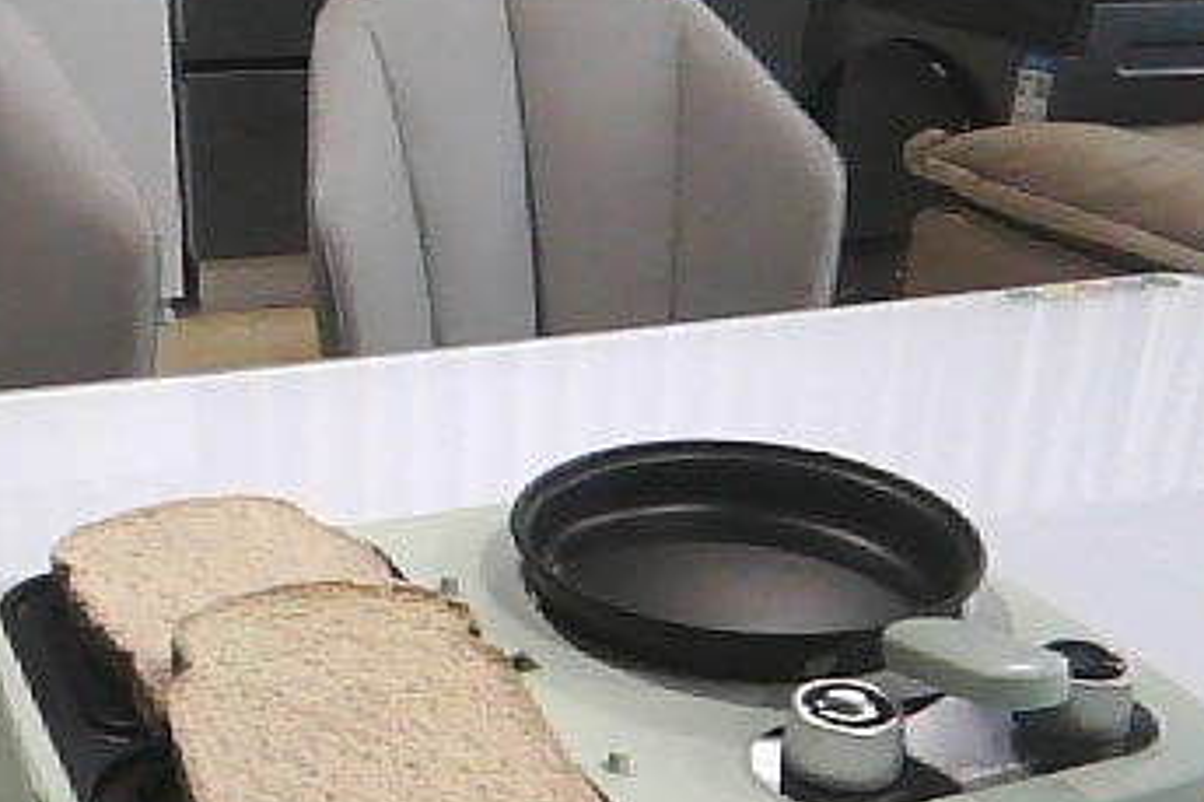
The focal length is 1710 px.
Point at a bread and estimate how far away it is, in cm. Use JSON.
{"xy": [379, 775], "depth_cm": 45.7}
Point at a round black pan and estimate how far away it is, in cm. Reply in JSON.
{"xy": [722, 562], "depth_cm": 63.7}
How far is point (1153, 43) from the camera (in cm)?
213.9
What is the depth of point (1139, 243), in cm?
174.4
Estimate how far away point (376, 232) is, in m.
1.347
